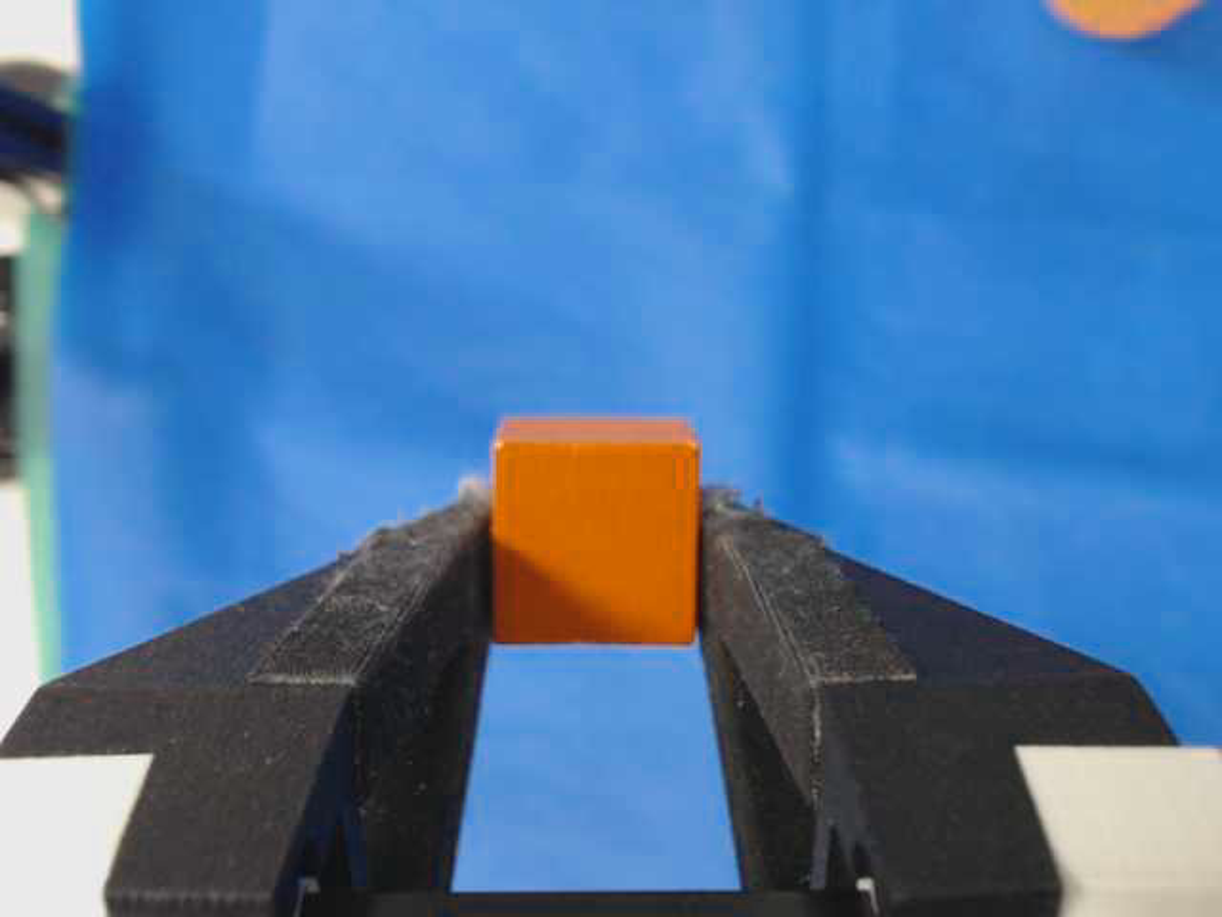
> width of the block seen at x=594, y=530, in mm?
A grasp on the block seen at x=594, y=530 requires a jaw opening of about 25 millimetres.
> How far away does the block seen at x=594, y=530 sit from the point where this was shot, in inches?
The range from the camera to the block seen at x=594, y=530 is 5.9 inches.
